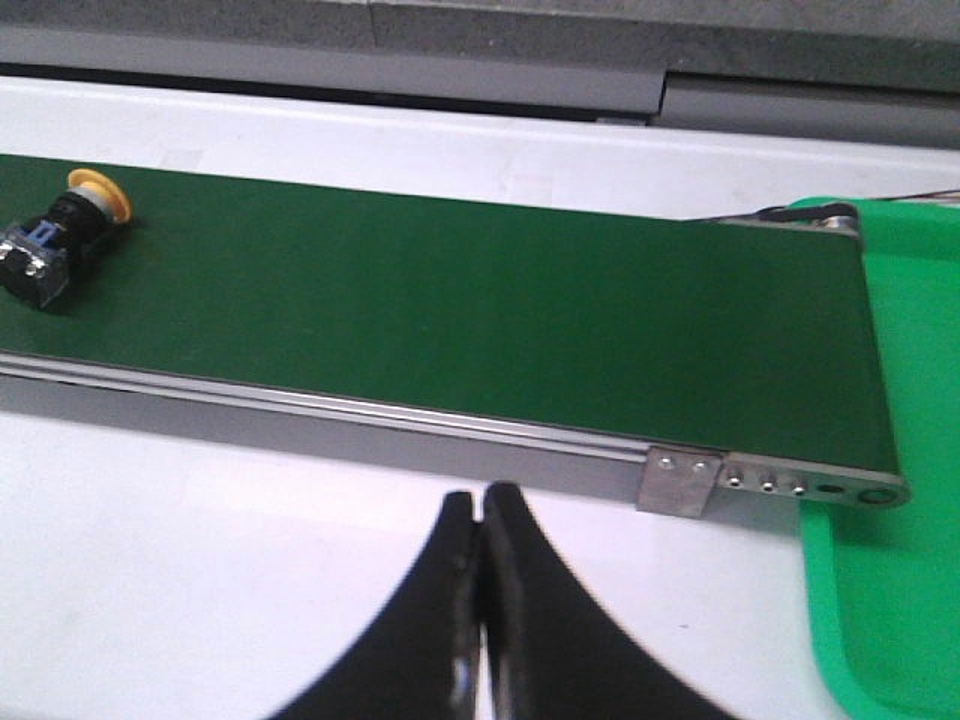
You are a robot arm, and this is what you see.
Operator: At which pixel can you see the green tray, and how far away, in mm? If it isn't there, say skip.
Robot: (885, 630), 342 millimetres
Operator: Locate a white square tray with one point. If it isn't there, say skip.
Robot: skip
